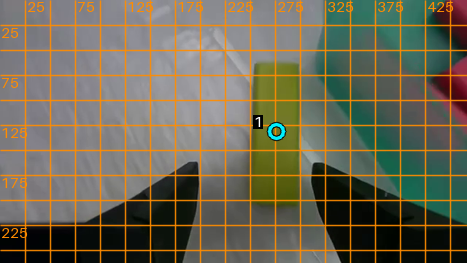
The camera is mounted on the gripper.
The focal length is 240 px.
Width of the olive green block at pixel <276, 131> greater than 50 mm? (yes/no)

No

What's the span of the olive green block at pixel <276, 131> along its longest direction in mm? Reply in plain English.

The span of the olive green block at pixel <276, 131> along its longest direction is 76 mm.

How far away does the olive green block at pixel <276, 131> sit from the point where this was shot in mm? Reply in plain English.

The olive green block at pixel <276, 131> sits 126 mm from the camera.

